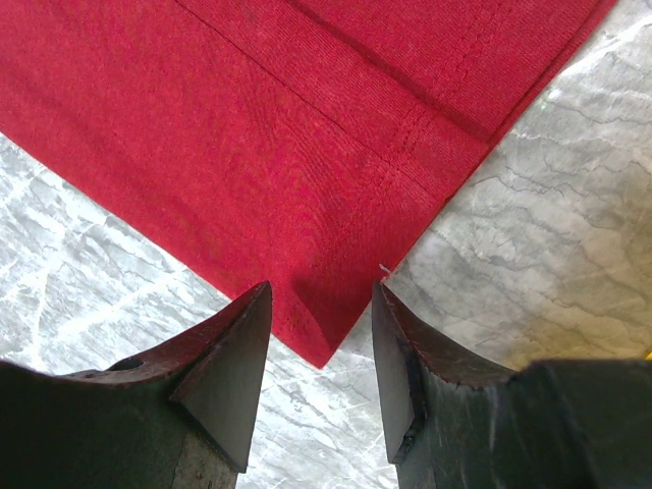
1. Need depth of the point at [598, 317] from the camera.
That's 138 mm.
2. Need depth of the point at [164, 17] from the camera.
That's 141 mm.
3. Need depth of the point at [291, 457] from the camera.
That's 227 mm.
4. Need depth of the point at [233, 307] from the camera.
That's 116 mm.
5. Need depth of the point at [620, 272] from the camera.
That's 129 mm.
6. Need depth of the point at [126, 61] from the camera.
That's 155 mm.
